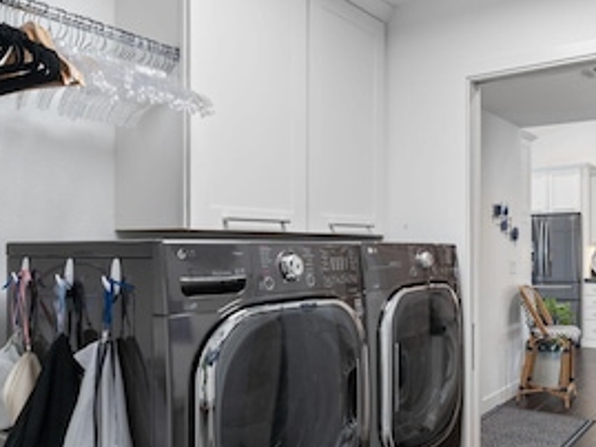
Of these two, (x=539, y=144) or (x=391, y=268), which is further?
(x=539, y=144)

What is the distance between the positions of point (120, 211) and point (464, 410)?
1568 millimetres

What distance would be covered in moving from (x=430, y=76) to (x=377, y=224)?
702 mm

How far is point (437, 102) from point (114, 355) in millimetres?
1740

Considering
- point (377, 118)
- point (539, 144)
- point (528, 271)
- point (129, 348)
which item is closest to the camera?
point (129, 348)

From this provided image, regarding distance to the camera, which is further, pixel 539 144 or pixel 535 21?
pixel 539 144

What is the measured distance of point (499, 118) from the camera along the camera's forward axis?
4.70m

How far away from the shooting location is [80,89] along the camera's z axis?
6.14ft

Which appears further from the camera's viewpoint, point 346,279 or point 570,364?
point 570,364

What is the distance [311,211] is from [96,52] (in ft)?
2.99

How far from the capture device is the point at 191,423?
140 centimetres

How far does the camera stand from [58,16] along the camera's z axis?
1863mm

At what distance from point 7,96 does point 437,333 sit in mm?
1592

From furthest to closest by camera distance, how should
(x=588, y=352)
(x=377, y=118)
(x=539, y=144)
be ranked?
1. (x=539, y=144)
2. (x=588, y=352)
3. (x=377, y=118)

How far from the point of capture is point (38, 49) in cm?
163

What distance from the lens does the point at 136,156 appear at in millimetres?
2217

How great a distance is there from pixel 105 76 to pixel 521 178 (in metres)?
4.15

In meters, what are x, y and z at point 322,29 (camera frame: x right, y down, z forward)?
(0.12, -0.77, 2.47)

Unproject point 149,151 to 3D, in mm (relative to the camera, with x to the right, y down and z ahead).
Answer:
(-468, -237, 2157)

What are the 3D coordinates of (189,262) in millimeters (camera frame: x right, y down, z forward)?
(-229, 89, 1432)

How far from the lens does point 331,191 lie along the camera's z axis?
8.17 feet

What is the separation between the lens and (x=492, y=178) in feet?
15.0

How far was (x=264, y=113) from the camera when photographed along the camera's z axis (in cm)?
222
